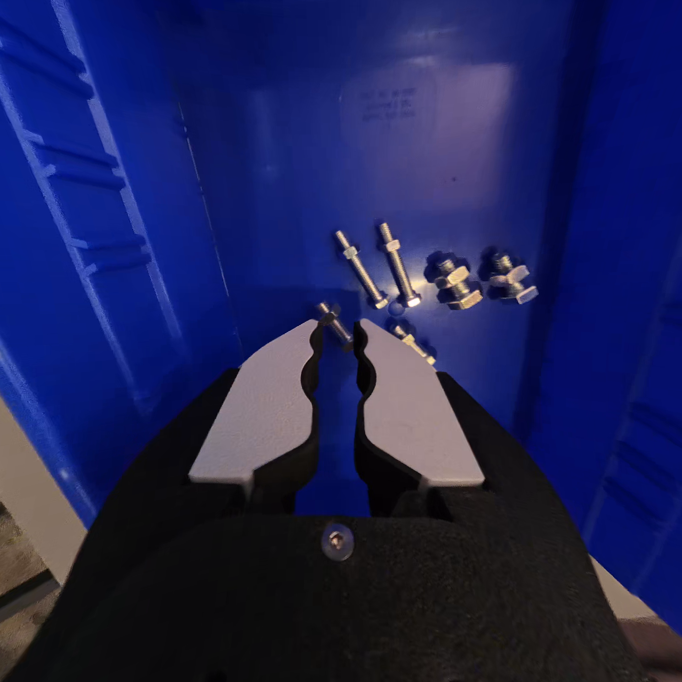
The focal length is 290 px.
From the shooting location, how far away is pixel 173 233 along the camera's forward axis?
114 millimetres

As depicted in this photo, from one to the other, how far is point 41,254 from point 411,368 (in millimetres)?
103

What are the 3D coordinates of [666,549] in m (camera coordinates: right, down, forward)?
(0.145, 0.093, 0.127)

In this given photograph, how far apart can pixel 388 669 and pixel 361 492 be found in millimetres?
192

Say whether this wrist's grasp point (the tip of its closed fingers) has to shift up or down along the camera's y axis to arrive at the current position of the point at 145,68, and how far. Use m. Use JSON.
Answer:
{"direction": "up", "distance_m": 0.092}

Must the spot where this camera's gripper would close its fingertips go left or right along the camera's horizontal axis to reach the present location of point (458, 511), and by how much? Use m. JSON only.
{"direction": "right", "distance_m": 0.024}

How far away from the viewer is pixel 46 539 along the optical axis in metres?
0.222

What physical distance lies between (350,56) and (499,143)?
0.076 meters

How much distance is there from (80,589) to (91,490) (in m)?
0.038

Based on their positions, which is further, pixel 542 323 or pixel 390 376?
pixel 542 323

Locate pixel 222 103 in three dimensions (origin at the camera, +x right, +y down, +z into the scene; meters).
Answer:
(-0.051, -0.103, 0.124)

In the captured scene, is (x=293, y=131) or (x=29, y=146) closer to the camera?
(x=29, y=146)

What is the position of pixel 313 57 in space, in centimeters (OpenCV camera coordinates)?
(-1.2, -11.9, 12.0)

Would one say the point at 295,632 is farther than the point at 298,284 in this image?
No

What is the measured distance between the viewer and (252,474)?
0.208 feet

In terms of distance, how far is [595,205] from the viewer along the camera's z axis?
135mm

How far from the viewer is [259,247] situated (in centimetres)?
14.7

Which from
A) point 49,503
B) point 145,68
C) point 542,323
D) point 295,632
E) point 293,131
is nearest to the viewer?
point 295,632

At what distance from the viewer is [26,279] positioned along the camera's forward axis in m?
0.064

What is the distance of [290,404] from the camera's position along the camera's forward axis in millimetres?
81

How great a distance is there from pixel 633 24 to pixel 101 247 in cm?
20.5

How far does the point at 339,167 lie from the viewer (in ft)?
0.444

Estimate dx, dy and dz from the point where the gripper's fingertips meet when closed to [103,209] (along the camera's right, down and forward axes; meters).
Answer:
(-0.070, -0.031, -0.060)

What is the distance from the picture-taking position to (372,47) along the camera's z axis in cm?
11.9

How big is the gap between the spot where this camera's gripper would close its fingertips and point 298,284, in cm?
3.4

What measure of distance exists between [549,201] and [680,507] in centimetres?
14.7

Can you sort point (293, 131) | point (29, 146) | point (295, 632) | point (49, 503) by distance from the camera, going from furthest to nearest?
point (49, 503)
point (293, 131)
point (29, 146)
point (295, 632)
